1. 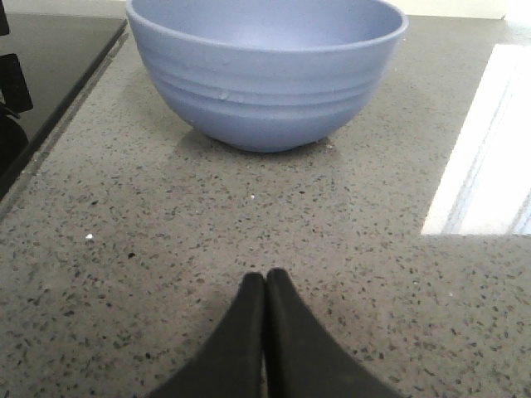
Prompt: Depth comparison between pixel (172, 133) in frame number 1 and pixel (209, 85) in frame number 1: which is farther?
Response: Comparing pixel (209, 85) in frame number 1 and pixel (172, 133) in frame number 1, the more distant object is pixel (172, 133) in frame number 1.

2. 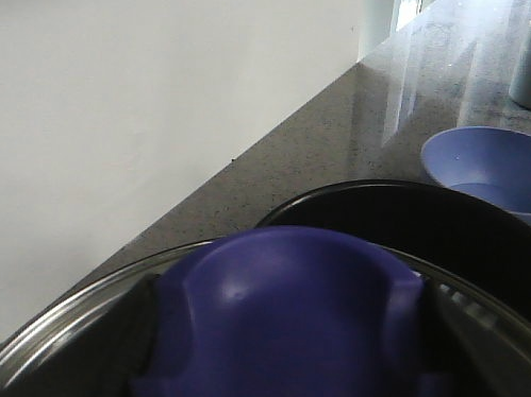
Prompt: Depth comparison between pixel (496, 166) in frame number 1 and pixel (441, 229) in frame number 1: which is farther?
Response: Depth comparison of pixel (496, 166) in frame number 1 and pixel (441, 229) in frame number 1: the farther is pixel (496, 166) in frame number 1.

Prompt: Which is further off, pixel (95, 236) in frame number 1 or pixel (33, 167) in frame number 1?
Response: Of pixel (95, 236) in frame number 1 and pixel (33, 167) in frame number 1, the camera is farther from pixel (33, 167) in frame number 1.

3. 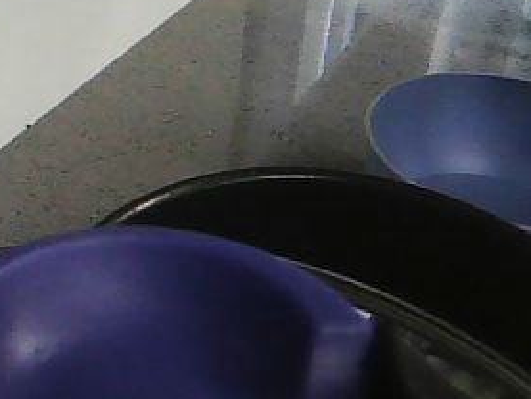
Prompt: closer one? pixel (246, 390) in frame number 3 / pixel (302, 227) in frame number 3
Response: Between pixel (246, 390) in frame number 3 and pixel (302, 227) in frame number 3, the one more in the foreground is pixel (246, 390) in frame number 3.

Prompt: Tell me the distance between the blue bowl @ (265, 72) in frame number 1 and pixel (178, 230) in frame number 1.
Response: A straight line from the blue bowl @ (265, 72) in frame number 1 to pixel (178, 230) in frame number 1 would be 8.0 cm long.

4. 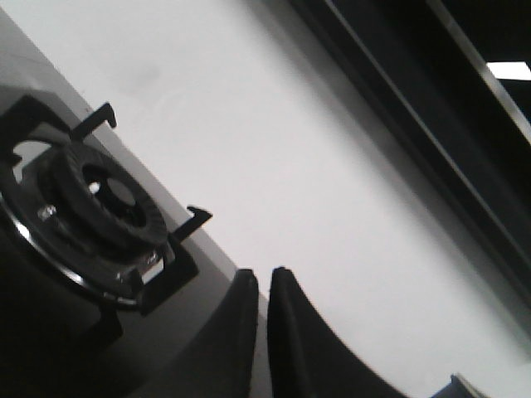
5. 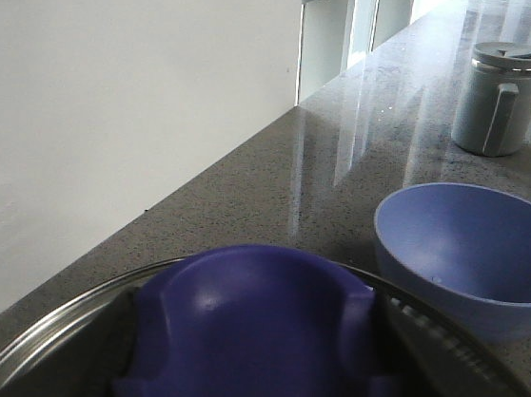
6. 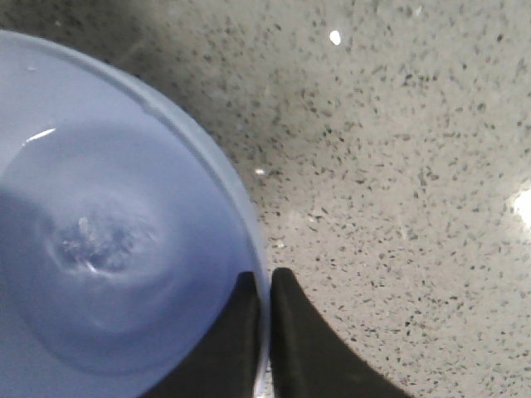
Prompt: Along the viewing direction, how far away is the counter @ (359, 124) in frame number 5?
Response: Measured from the camera, the counter @ (359, 124) in frame number 5 is 68.4 cm away.

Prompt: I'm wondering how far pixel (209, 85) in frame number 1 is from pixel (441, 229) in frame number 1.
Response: The direct distance between pixel (441, 229) in frame number 1 and pixel (209, 85) in frame number 1 works out to 12.9 cm.

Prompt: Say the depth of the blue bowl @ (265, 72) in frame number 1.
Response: The range from the camera to the blue bowl @ (265, 72) in frame number 1 is 17.3 cm.

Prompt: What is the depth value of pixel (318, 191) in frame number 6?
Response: The depth at pixel (318, 191) in frame number 6 is 17.6 cm.

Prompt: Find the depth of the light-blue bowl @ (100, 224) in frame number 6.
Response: The distance between the lens and the light-blue bowl @ (100, 224) in frame number 6 is 16.1 cm.

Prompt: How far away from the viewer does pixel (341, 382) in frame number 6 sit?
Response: Pixel (341, 382) in frame number 6 sits 6.4 cm from the camera.

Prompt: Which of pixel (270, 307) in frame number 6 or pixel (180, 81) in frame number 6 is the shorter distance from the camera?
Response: Of pixel (180, 81) in frame number 6 and pixel (270, 307) in frame number 6, the one nearer the lens is pixel (270, 307) in frame number 6.

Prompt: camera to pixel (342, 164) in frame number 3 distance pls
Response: Pixel (342, 164) in frame number 3 appears at a camera distance of 58.8 cm.

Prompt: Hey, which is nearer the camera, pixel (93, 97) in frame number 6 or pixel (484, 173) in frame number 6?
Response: Weighing pixel (93, 97) in frame number 6 against pixel (484, 173) in frame number 6 for camera distance, the nearer is pixel (93, 97) in frame number 6.

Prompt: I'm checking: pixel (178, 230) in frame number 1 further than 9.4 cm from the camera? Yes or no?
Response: yes

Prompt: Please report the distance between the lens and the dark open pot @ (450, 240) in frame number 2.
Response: The camera is separated from the dark open pot @ (450, 240) in frame number 2 by 32.9 cm.

